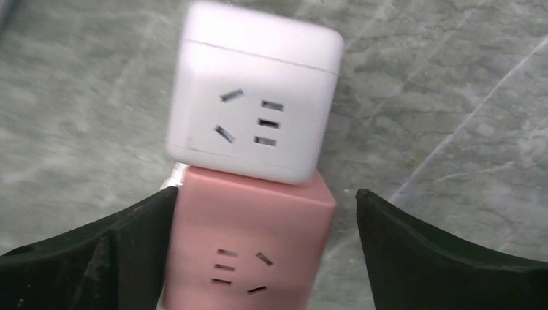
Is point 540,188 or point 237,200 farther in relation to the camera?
point 540,188

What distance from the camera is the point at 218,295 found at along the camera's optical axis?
12.1 cm

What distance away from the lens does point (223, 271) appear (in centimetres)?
11.9

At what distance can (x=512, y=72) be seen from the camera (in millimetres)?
166

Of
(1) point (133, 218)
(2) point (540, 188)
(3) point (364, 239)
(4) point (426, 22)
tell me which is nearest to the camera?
(1) point (133, 218)

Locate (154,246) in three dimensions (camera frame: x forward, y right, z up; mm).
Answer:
(120, -45, -34)

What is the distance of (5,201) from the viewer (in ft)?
0.58

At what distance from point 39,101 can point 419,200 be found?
0.699 feet

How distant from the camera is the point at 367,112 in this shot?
0.17 m

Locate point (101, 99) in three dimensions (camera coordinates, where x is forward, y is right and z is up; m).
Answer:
(0.165, -0.089, 0.029)

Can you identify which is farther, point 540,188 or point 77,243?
point 540,188

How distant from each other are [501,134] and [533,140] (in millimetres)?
20

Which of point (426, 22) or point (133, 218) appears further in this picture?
point (426, 22)

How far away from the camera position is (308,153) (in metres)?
0.11

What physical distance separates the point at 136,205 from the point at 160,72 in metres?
0.08

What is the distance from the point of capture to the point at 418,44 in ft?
0.53

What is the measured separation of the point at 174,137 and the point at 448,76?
14.3cm

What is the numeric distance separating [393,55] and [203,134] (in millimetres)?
110

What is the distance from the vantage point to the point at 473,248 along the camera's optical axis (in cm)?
7.8

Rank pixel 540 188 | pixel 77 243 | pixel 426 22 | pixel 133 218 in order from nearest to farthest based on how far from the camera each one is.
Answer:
pixel 77 243 → pixel 133 218 → pixel 426 22 → pixel 540 188

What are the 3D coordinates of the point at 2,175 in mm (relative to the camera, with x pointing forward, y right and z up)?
(173, -148, -11)

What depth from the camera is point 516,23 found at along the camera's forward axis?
160mm

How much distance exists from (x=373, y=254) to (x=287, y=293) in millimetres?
36
